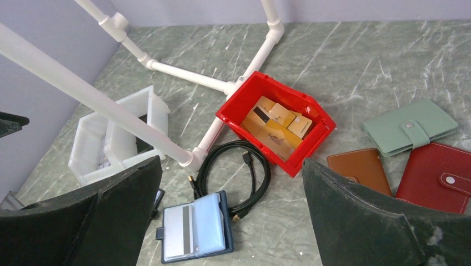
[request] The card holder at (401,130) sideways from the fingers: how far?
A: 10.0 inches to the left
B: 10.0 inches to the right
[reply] B
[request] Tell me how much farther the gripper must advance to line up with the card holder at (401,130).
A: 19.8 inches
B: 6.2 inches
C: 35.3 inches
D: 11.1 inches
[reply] B
